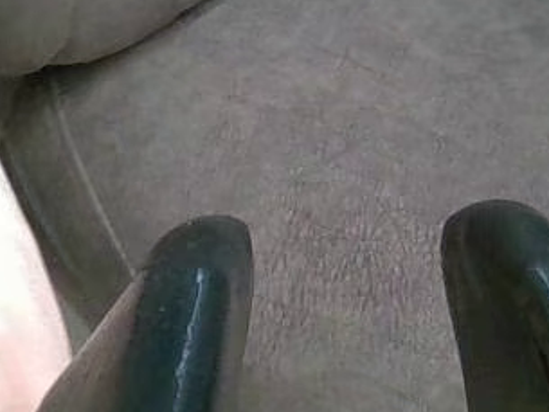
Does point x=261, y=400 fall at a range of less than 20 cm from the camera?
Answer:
Nope.
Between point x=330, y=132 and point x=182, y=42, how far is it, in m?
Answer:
It comes to 0.078 m.
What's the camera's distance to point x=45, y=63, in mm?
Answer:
298 mm.
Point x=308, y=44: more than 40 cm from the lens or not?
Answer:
Nope.
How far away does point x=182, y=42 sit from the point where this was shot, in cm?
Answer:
Close to 31.8 cm.
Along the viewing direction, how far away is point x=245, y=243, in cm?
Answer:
The depth is 9.3 cm.
